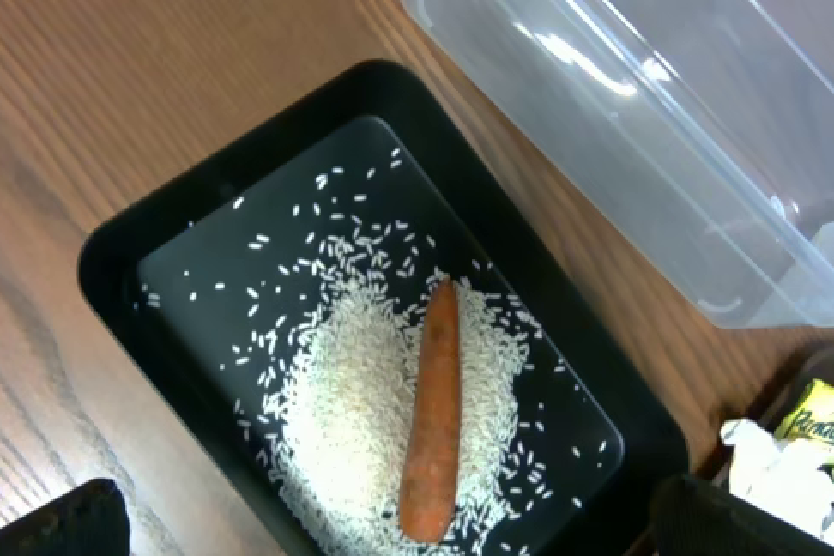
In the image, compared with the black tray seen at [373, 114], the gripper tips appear lower.
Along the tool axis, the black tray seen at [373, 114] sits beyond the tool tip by 25 cm.
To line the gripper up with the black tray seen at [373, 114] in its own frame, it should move 1 cm left and 3 cm up.
